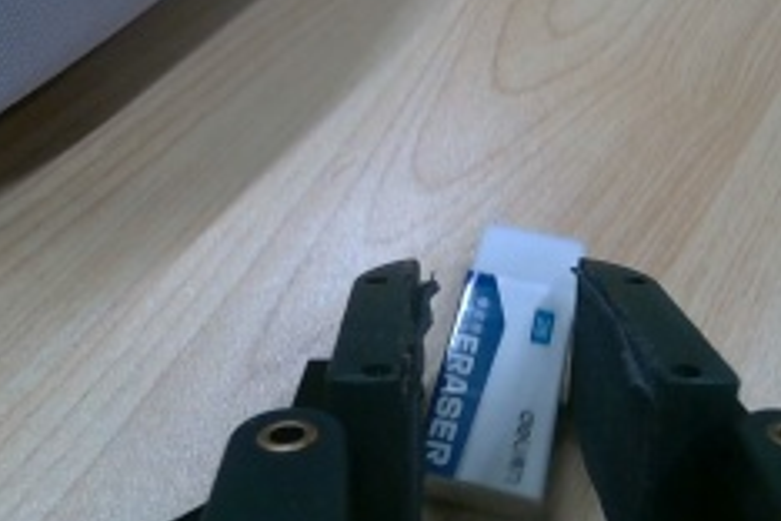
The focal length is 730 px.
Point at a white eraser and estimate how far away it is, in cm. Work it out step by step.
Location: (498, 372)
Endpoints: (480, 506), (528, 230)
Span in pixels = sqrt((528 - 480)^2 + (506 - 230)^2) = 280 px
True span ≈ 3.9 cm
Depth = focal length * true span / span in pixels = 730 * 3.9 / 280 = 10.2 cm
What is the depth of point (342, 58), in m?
0.154
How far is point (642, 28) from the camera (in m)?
0.159
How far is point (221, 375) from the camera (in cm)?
11.5
